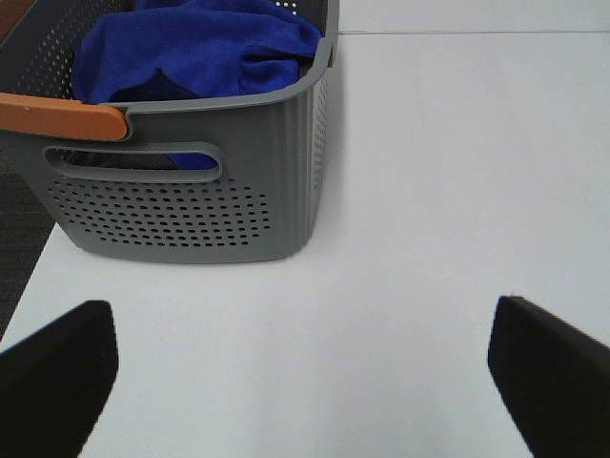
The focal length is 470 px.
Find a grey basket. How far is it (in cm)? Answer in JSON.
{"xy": [192, 204], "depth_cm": 35.5}
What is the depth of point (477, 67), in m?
0.626
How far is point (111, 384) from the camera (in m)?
0.118
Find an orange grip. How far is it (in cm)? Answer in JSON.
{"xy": [57, 118], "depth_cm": 28.2}
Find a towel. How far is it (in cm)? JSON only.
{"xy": [201, 49], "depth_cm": 53.2}
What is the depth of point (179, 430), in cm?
33.9
